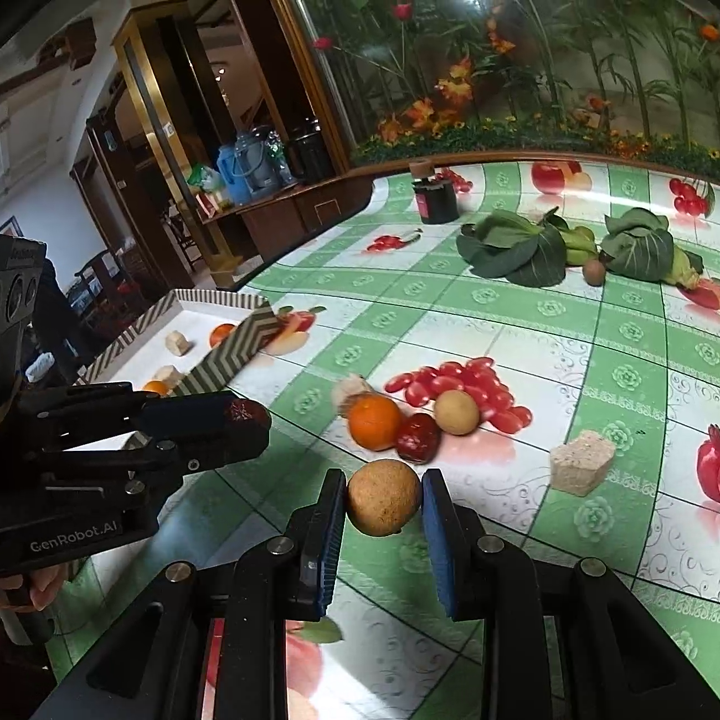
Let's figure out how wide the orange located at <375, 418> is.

0.029 m.

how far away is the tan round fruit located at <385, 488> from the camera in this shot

0.108 m.

